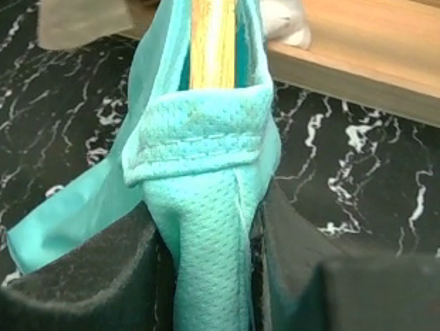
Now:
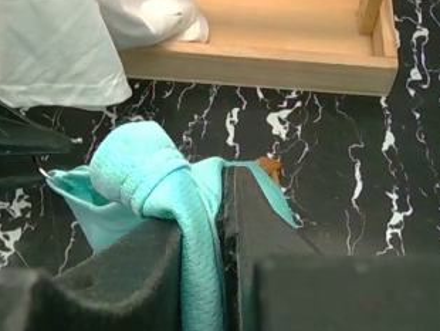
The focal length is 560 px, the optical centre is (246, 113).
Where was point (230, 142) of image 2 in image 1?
[308, 143]
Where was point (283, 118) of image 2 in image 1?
[361, 133]
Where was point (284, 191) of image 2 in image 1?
[349, 197]
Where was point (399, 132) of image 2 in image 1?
out of view
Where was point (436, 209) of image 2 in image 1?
out of view
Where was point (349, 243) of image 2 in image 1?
[399, 258]
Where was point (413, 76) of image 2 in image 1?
out of view
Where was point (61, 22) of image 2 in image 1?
hidden
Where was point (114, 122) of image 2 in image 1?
hidden
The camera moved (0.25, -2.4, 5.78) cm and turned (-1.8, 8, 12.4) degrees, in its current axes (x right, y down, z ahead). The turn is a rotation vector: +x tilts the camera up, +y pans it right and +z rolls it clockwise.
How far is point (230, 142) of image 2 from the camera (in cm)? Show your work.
In image 1: (308, 143)
Lens distortion: small
Corrected for the turn = (308, 143) rotated by (1.8, -8, -12.4) degrees = (233, 120)
Parallax in y = 120 - 142 = -22 px
Pixels from centre = 120 - 113 = 7 px
Depth = (focal length * move down - pixels from centre * move ahead) / parallax = (560 * (-2.4) - 7 * 5.78) / (-22) = (-1344 - 40.46) / (-22) = -1384.46 / (-22) = 62.9 cm
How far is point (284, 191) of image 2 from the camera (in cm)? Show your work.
In image 1: (349, 197)
Lens distortion: small
Corrected for the turn = (349, 197) rotated by (1.8, -8, -12.4) degrees = (283, 163)
Parallax in y = 163 - 191 = -28 px
Pixels from centre = 163 - 113 = 50 px
Depth = (focal length * move down - pixels from centre * move ahead) / parallax = (560 * (-2.4) - 50 * 5.78) / (-28) = (-1344 - 289) / (-28) = -1633 / (-28) = 58.3 cm
